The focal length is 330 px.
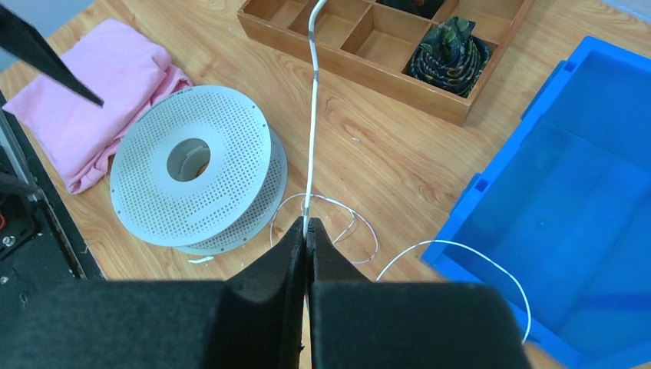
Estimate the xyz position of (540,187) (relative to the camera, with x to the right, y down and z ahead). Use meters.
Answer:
(0.237, 0.006, 0.356)

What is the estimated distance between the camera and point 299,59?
48.1 cm

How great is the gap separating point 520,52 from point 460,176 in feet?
0.621

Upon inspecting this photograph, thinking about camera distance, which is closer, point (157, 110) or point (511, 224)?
point (511, 224)

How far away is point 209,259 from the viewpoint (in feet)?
1.314

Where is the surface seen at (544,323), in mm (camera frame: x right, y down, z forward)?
(213, 135, 313)

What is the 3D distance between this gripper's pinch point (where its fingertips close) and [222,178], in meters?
0.237

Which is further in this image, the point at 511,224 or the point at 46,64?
the point at 511,224

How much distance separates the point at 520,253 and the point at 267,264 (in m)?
0.334

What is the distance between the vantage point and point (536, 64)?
1.345 feet

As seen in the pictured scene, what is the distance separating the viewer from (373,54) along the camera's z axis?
456 mm

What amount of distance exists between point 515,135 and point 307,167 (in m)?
0.233

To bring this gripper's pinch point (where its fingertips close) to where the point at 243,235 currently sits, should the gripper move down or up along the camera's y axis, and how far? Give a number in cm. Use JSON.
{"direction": "down", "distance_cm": 4.2}

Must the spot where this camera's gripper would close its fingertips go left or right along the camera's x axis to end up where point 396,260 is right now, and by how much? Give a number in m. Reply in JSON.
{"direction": "right", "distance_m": 0.087}

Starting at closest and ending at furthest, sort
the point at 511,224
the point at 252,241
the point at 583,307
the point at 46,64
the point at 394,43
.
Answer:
the point at 46,64 → the point at 583,307 → the point at 511,224 → the point at 252,241 → the point at 394,43

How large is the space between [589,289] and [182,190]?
42.4cm

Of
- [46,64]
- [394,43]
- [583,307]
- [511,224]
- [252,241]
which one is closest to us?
[46,64]

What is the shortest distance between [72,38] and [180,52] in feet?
0.782

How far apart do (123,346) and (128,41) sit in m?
0.613

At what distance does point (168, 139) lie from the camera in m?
0.391

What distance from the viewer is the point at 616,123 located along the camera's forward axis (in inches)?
12.68

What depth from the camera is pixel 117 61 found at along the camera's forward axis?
0.506m

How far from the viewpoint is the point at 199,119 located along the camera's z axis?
0.393m

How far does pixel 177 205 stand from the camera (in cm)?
35.7

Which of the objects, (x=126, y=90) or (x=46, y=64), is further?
(x=126, y=90)

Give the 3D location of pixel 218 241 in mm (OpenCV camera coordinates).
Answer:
(-118, 67, 375)

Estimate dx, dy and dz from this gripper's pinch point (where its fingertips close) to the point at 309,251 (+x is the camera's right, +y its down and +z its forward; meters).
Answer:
(0.002, 0.002, -0.046)
